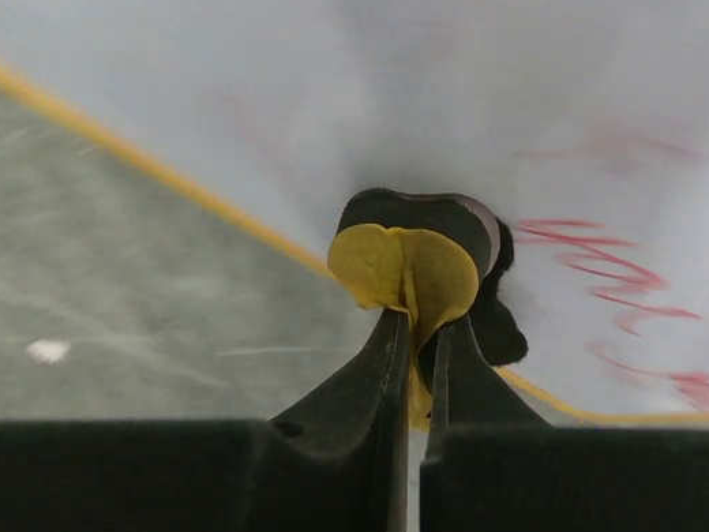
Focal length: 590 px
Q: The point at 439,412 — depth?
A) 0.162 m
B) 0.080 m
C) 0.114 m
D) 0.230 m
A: B)
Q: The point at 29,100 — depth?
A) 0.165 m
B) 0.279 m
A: A)
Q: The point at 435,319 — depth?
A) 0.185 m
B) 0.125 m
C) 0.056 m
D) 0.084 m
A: B)
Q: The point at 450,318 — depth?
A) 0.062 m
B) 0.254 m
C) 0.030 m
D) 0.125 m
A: D)
